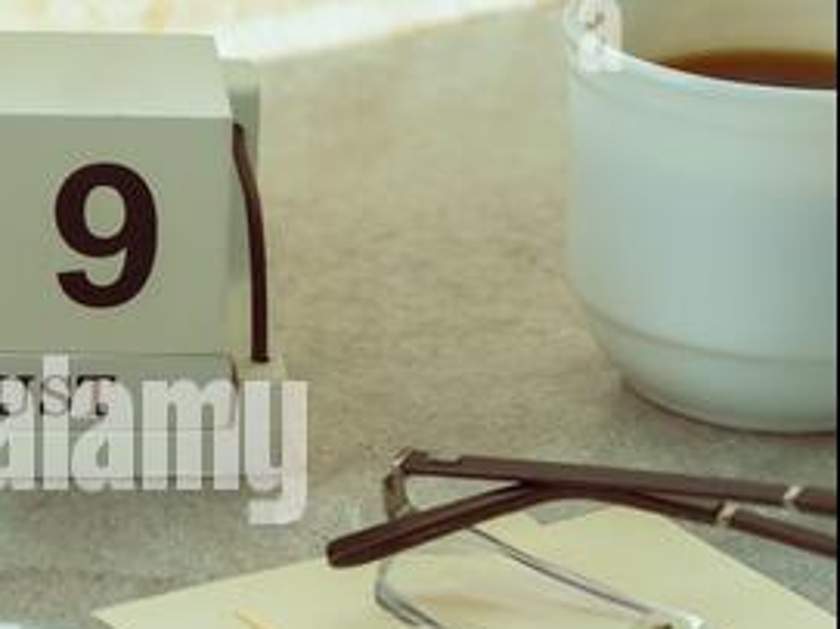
How far away does the spot at x=361, y=491 sit from the point where this was shot (centimeters)? Reply in plain English.

81.7 centimeters, roughly.

How far off is the spot at x=361, y=491 from the cube with number 9 located at x=100, y=193 (centimeters)? Reply in plain English.

roughly 7.4 centimeters

I want to know how far the cube with number 9 located at x=100, y=193 is from the camera. Report lengths in centimeters. Reply in plain English.

79.7 centimeters, roughly.

What's the camera depth reading for the spot at x=736, y=549 (centimeters)? Reply in plain English.

Roughly 79.4 centimeters.

What is the true 3D distance from the spot at x=327, y=97 to the spot at x=339, y=299 (centimeters)? Reply in plain English.

That's roughly 11.8 centimeters.

what is distance of the spot at x=339, y=299 to the camera
Report lengths in centimeters. Reply in plain English.

I'd say 89.9 centimeters.

How far into the scene is the spot at x=327, y=97, counting from the camera (centimeters)? Reply in plain English.

Around 100.7 centimeters.

